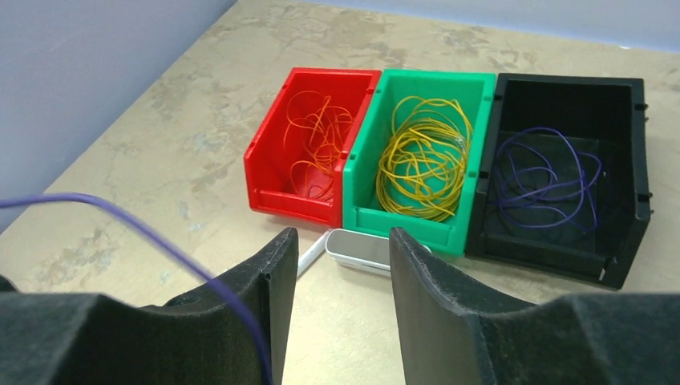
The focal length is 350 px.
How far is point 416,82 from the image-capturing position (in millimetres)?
380

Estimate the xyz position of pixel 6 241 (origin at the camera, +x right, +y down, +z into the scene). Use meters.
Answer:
(-0.533, 0.068, 0.539)

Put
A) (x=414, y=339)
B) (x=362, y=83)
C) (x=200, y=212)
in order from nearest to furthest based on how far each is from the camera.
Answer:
(x=414, y=339), (x=362, y=83), (x=200, y=212)

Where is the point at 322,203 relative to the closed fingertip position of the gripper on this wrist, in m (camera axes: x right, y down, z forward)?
(-0.023, -0.010, 0.216)

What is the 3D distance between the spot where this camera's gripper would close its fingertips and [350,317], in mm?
221

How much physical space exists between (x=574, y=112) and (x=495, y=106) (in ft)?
0.290

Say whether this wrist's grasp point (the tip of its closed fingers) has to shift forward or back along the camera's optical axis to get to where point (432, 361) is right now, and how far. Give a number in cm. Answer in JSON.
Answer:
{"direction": "back", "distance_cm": 7.4}

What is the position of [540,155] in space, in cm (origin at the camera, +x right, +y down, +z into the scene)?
(20.6, -4.6, 36.7)

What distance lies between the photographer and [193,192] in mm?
486

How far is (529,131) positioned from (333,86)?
0.741 feet

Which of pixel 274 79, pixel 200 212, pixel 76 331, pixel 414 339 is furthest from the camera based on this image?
pixel 274 79

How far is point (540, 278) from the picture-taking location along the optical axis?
317 millimetres

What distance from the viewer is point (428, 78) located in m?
0.371

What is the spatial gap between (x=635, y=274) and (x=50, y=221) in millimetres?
752

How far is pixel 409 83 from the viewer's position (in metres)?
0.384

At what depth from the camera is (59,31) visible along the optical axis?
556 millimetres

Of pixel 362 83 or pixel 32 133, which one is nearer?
pixel 362 83

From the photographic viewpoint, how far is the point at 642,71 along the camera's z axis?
397mm

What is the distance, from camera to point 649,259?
302 millimetres

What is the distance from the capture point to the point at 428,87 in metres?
0.379

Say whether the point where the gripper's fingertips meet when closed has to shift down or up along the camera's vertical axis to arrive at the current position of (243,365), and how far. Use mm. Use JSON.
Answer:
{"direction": "down", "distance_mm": 19}

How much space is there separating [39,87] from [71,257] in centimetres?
29.6

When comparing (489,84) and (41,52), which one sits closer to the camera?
(489,84)

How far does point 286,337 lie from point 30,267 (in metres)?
0.580

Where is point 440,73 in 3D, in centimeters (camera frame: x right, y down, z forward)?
(10.0, -13.2, 36.8)

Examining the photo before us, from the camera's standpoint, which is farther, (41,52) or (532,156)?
(41,52)

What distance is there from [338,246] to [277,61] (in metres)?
0.386
